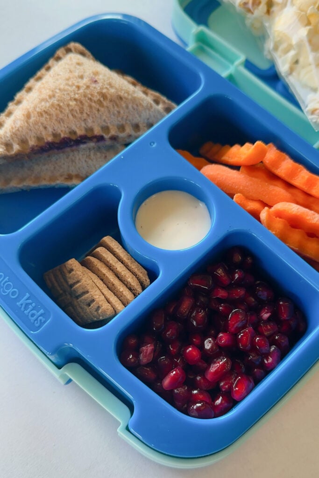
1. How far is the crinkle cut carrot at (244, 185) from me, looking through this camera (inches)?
Looks like 13.6 in.
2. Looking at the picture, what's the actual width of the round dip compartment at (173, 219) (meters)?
Roughly 0.038 m.
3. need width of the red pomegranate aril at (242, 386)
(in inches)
0.3 in, roughly.
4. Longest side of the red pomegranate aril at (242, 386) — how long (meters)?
Approximately 0.013 m.
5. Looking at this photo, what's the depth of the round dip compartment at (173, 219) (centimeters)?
Depth: 34.3 cm.
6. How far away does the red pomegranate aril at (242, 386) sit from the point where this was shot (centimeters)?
29.9 cm, roughly.
